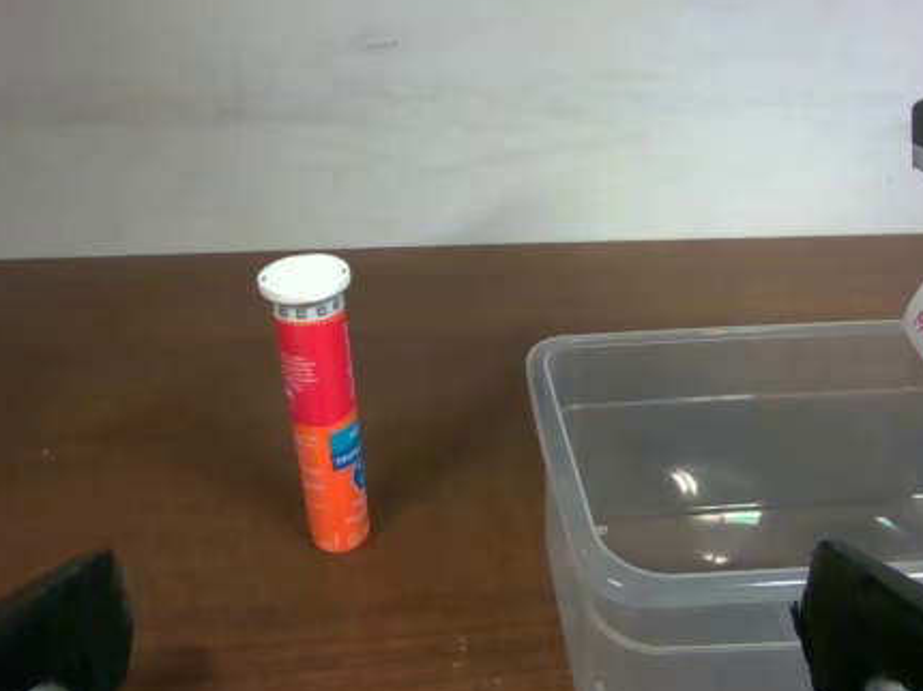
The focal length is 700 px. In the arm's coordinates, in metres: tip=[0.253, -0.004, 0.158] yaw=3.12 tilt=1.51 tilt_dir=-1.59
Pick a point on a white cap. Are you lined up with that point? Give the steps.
White cap: at (301, 280)
Spot straight below the gripper: below the picture
Error right in the picture: about -0.065 m
Error up in the picture: about 0.172 m
Picture right, in the arm's axes = (cos(yaw), sin(yaw)) = (cos(3.12), sin(3.12)) = (-1.000, 0.022)
Picture up, in the arm's axes = (-sin(yaw), cos(yaw)) = (-0.022, -1.000)
Move = error right * picture right + error up * picture up = -0.065 * (-1.000, 0.022) + 0.172 * (-0.022, -1.000) = (0.061, -0.173) m
New position = tip + move = (0.253, -0.004) + (0.061, -0.173) = (0.314, -0.177) m
Length of the move = sqrt(0.061^2 + (-0.173)^2) = 0.183 m
Lined up (within 0.02 m)? 0.183 >= 0.02, so no
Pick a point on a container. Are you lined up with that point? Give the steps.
Container: at (743, 443)
Spot straight below the gripper: below the picture
Error right in the picture: about 0.126 m
Error up in the picture: about 0.190 m
Picture right, in the arm's axes = (cos(yaw), sin(yaw)) = (cos(3.12), sin(3.12)) = (-1.000, 0.022)
Picture up, in the arm's axes = (-sin(yaw), cos(yaw)) = (-0.022, -1.000)
Move = error right * picture right + error up * picture up = 0.126 * (-1.000, 0.022) + 0.190 * (-0.022, -1.000) = (-0.130, -0.187) m
New position = tip + move = (0.253, -0.004) + (-0.130, -0.187) = (0.123, -0.191) m
Length of the move = sqrt((-0.130)^2 + (-0.187)^2) = 0.228 m
Lined up (within 0.02 m)? 0.228 >= 0.02, so no
